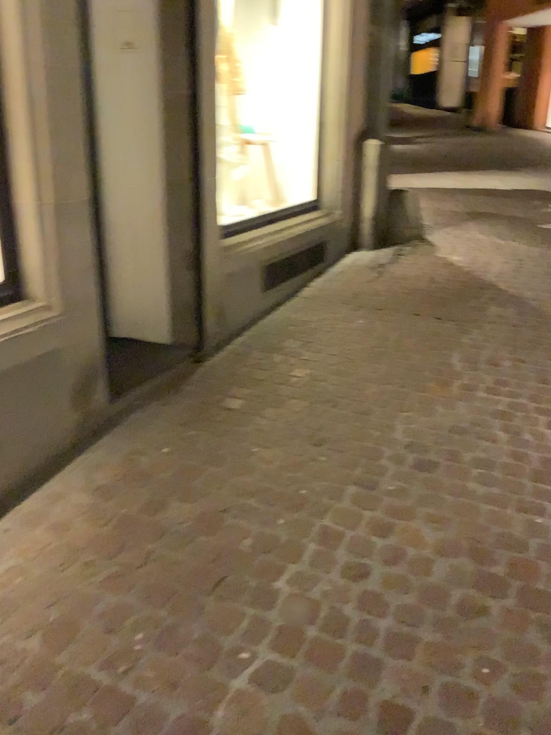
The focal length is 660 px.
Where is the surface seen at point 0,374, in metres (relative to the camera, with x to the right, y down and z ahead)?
(-0.89, 0.02, 2.15)

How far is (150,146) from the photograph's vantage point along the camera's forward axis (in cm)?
312

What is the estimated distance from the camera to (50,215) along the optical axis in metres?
2.27

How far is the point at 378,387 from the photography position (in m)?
3.03

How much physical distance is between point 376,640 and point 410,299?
2778mm

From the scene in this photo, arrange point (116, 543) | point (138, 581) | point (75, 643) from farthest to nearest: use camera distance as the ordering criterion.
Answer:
point (116, 543) > point (138, 581) > point (75, 643)

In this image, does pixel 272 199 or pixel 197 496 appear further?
pixel 272 199

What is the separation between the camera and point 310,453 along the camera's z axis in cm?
252

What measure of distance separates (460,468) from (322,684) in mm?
1091

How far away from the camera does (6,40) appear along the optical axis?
6.82 feet

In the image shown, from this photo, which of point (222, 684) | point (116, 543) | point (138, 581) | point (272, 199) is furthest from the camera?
point (272, 199)

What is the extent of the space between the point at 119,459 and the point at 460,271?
10.3ft

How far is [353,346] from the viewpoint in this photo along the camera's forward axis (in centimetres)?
347

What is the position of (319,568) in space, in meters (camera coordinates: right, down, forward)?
(0.13, 0.58, 1.94)

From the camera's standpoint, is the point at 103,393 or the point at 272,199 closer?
the point at 103,393

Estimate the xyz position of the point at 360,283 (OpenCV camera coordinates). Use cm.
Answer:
(57, -57, 449)

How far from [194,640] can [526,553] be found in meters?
1.02

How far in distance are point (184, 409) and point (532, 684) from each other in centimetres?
168

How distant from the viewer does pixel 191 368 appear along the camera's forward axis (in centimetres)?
318

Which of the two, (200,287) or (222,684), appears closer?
(222,684)

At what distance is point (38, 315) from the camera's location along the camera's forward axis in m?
2.29

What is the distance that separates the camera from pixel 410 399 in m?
2.92

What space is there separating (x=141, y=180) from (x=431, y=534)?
214 cm
